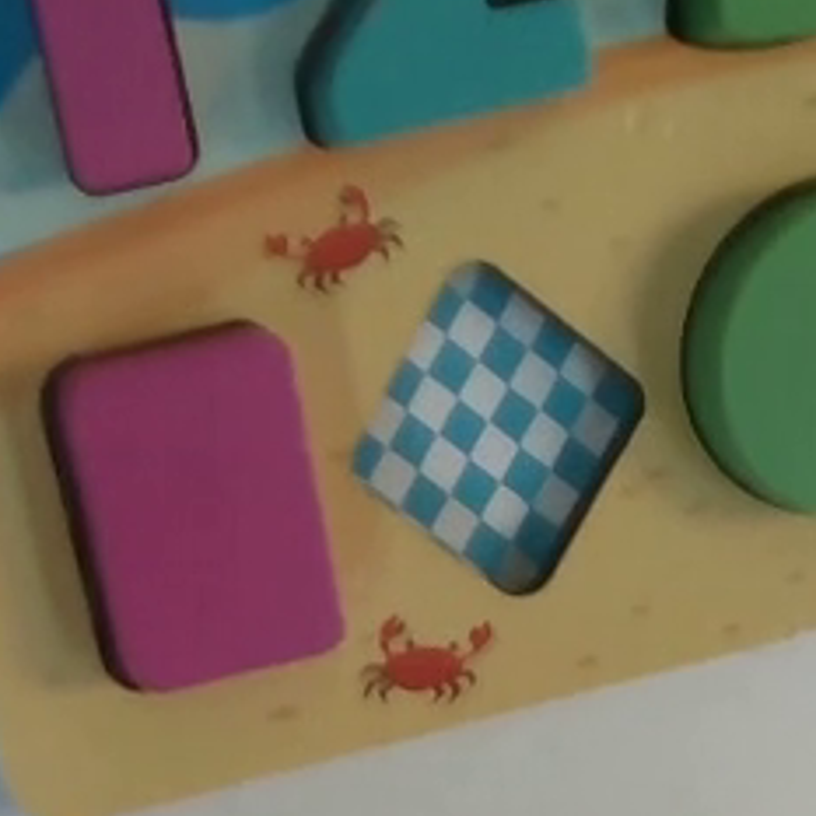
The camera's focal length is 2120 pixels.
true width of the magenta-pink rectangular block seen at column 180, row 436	24 mm
